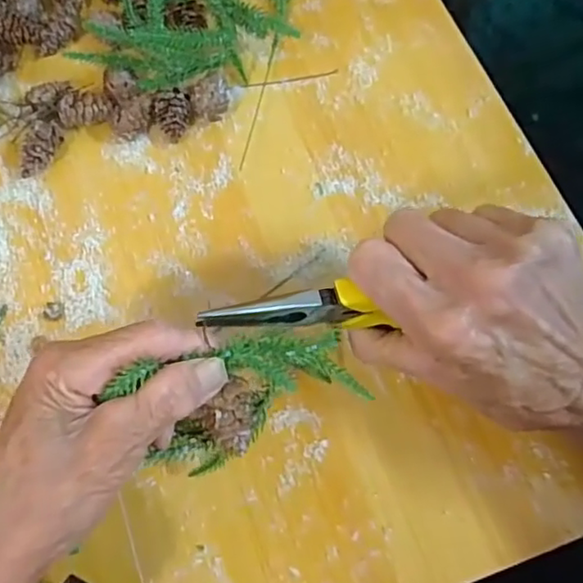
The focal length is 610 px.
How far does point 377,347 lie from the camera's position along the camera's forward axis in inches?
11.70

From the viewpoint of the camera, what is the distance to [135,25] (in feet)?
1.196

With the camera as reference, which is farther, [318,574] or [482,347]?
[318,574]

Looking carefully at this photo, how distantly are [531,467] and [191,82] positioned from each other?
0.951 feet

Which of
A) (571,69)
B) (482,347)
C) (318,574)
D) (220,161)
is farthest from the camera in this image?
(571,69)

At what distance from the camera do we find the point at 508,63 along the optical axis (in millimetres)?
580

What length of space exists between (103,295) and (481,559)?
23.9cm

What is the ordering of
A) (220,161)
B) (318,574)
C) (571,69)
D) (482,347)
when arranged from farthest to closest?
(571,69), (220,161), (318,574), (482,347)

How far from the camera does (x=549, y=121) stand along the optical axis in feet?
1.927

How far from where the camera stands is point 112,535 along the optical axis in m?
0.321

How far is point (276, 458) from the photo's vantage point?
1.098 feet

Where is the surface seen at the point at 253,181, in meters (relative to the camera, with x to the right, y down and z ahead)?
(-0.024, -0.069, 0.369)

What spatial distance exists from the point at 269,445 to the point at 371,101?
0.219 metres

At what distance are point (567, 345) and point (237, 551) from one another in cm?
18.7

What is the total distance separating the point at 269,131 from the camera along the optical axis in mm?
378

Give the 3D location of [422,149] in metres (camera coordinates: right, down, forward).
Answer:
(0.081, -0.090, 0.383)

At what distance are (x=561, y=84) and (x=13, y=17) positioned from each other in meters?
0.467

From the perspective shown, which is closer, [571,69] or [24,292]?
[24,292]

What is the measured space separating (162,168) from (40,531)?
0.717 feet

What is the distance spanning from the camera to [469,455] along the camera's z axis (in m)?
0.344

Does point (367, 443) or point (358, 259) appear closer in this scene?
point (358, 259)

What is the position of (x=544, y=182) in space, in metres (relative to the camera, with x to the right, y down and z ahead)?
(0.150, -0.067, 0.379)

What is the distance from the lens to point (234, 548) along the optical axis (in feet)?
1.067
